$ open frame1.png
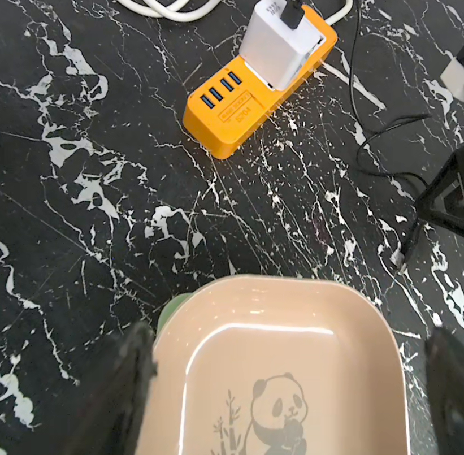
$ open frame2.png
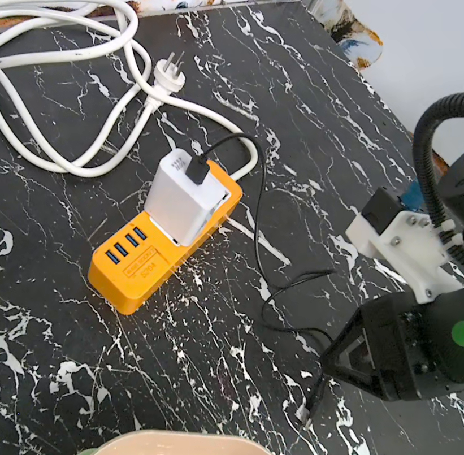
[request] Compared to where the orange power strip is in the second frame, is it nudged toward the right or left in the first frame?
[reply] Right
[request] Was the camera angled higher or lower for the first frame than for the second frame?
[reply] Lower
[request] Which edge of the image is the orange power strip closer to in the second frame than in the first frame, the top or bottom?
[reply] Bottom
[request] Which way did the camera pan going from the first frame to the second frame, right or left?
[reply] Right
